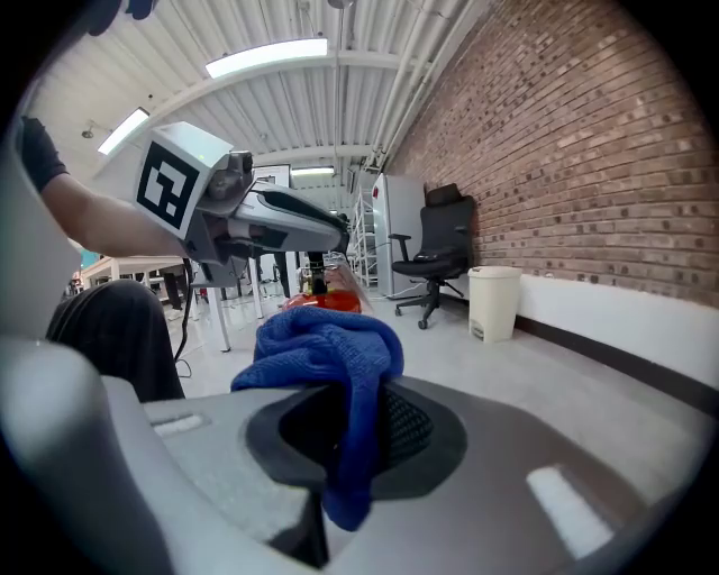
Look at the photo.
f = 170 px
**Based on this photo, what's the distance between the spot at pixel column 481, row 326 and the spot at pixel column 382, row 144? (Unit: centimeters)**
Approx. 315.8 centimeters

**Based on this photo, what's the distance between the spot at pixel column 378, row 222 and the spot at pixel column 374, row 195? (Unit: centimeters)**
Approx. 38.1 centimeters

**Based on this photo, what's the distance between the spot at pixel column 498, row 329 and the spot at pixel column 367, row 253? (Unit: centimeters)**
Approx. 280.3 centimeters

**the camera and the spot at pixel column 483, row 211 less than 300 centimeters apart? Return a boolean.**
True

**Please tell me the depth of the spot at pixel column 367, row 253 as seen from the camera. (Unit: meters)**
Approx. 3.343 meters

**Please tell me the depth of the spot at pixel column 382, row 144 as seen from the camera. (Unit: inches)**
Approx. 95.0 inches

